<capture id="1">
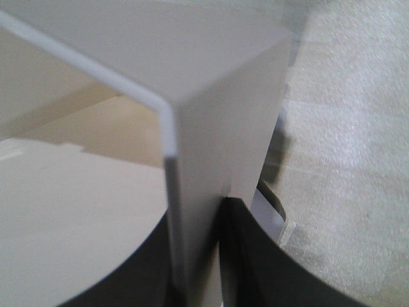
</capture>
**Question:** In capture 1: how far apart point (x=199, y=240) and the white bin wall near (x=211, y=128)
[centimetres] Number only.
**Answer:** 3.6

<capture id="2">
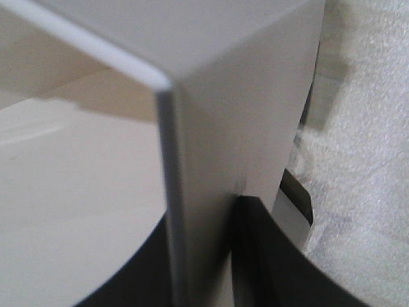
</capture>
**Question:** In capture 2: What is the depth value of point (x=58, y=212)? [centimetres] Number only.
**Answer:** 31.0

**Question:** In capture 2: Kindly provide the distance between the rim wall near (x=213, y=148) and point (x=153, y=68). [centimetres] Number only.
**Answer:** 3.0

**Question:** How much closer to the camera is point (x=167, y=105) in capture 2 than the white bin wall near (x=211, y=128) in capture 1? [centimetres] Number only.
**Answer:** 2.9

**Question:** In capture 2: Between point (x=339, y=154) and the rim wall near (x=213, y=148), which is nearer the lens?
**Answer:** rim wall near (x=213, y=148)

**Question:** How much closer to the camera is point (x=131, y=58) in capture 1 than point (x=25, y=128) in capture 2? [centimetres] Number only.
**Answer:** 31.6

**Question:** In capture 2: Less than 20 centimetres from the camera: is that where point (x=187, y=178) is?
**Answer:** Yes.

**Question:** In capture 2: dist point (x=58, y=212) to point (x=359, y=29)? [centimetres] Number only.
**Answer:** 55.3

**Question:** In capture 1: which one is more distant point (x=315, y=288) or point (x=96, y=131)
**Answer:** point (x=96, y=131)

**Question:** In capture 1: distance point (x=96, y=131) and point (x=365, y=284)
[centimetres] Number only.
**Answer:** 65.9

